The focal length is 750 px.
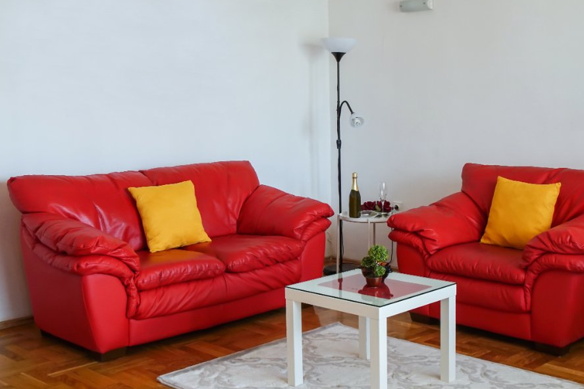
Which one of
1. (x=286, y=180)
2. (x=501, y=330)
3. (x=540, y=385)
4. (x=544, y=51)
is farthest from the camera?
(x=286, y=180)

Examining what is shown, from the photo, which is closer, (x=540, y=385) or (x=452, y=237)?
(x=540, y=385)

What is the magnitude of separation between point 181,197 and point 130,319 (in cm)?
100

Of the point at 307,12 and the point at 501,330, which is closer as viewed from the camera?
the point at 501,330

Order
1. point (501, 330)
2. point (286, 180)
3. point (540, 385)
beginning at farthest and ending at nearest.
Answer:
point (286, 180), point (501, 330), point (540, 385)

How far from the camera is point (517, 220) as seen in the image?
173 inches

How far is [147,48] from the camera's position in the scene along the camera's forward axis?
5.27m

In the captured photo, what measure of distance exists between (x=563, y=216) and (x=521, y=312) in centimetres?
73

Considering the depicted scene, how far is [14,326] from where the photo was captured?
188 inches

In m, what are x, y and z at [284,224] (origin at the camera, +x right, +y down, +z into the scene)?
(-0.05, 0.19, 4.91)

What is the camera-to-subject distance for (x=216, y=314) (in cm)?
447

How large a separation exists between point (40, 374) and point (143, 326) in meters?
0.56

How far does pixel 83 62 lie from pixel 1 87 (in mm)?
562

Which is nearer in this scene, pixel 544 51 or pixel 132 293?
pixel 132 293

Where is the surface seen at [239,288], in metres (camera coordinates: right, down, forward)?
(-0.31, 0.56, 4.51)

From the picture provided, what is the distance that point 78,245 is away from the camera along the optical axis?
3.87m

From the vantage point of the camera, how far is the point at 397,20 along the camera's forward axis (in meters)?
5.87

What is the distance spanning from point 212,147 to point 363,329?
7.46 feet

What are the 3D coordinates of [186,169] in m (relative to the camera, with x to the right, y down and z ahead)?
(-0.72, -0.17, 5.18)

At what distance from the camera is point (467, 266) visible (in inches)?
165

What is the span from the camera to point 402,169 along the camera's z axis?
5.95 m

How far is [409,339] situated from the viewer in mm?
4298

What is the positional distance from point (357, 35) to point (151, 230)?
2581 mm
